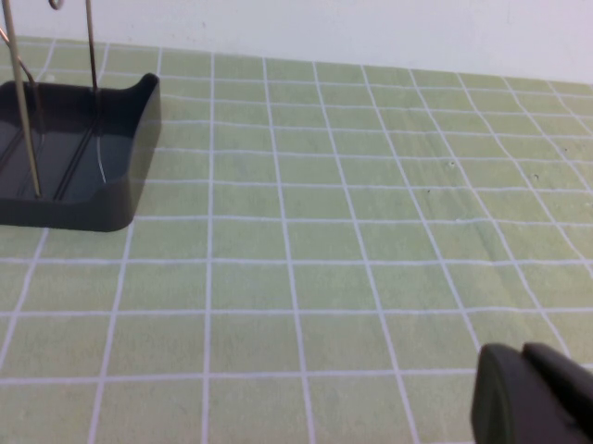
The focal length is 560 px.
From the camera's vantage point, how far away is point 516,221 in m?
0.420

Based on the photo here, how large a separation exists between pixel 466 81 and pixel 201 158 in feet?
1.018

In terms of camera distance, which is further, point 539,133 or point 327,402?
point 539,133

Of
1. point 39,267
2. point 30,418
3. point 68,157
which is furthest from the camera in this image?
point 68,157

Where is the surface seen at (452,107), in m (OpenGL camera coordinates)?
(0.150, 0.121, -0.537)

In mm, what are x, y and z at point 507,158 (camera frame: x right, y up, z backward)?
(181, 65, -483)

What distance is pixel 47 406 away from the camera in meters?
0.262

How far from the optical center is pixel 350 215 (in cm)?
39.8

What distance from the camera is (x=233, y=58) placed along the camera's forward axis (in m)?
0.553

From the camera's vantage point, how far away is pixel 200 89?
1.644ft

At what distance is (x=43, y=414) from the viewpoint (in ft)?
0.847

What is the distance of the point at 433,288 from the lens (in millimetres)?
355

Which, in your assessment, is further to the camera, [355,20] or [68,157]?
[355,20]

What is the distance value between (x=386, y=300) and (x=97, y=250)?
17.7cm

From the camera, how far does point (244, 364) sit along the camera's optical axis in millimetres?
293

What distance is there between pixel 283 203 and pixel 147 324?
13.7cm

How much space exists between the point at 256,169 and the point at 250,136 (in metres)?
0.046

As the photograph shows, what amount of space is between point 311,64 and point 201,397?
390 millimetres

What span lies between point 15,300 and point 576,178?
1.415ft

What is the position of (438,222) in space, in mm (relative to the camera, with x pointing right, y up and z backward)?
(104, 9, -406)

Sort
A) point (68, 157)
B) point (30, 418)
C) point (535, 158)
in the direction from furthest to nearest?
point (535, 158) → point (68, 157) → point (30, 418)

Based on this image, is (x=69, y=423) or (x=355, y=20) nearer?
(x=69, y=423)

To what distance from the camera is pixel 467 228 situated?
405mm
